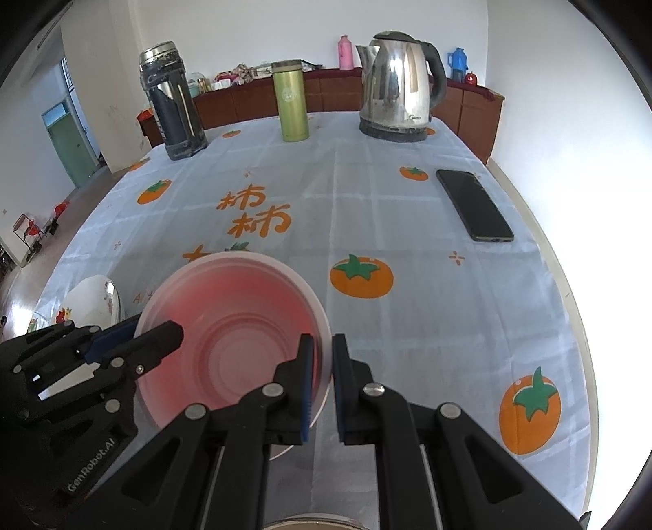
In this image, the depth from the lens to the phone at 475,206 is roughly 11.6 inches.
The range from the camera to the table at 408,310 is 8.8 inches.
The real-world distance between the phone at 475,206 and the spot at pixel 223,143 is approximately 22.6 inches.
